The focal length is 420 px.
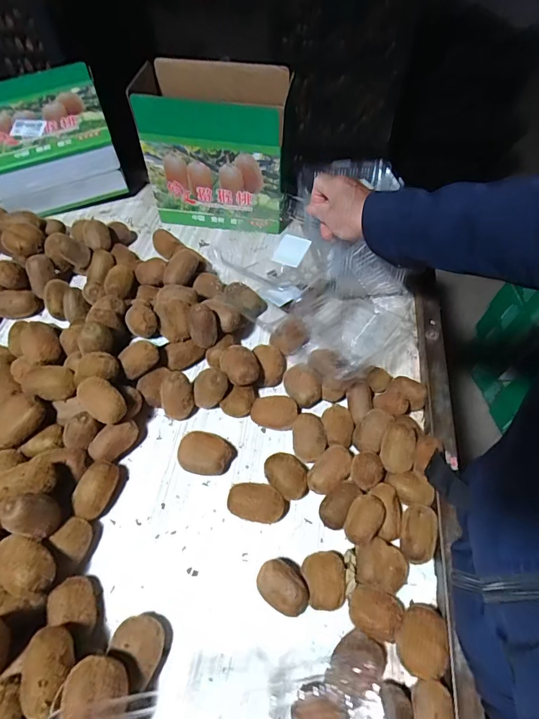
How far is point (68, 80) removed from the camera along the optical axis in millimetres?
885

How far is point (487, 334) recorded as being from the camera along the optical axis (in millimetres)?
1312

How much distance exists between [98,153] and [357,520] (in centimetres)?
78.9

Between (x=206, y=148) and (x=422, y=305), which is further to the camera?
(x=206, y=148)

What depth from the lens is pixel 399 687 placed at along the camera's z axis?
38.6cm

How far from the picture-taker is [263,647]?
42.1 cm

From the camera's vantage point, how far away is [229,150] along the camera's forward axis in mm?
699

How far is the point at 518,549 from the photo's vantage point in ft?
0.829

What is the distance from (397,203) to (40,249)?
614 mm

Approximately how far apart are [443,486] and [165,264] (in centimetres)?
50.8

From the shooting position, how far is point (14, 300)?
68.3cm

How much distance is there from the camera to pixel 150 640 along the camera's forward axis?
15.86 inches

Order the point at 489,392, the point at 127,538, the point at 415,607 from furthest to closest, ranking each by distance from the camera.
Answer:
the point at 489,392, the point at 127,538, the point at 415,607

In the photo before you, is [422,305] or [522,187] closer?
[522,187]

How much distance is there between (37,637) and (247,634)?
0.195 meters

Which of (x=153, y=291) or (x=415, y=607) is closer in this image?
(x=415, y=607)

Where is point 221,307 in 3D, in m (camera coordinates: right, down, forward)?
(-0.069, -0.075, 0.605)

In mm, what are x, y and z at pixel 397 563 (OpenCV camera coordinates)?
(133, 212, 435)

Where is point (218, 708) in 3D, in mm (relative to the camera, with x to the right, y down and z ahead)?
(-48, 327, 392)

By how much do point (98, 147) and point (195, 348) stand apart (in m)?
0.475

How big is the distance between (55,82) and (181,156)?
1.385ft

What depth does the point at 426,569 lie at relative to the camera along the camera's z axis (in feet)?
1.497

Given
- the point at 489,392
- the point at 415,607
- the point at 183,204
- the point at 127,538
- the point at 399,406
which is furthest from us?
the point at 489,392
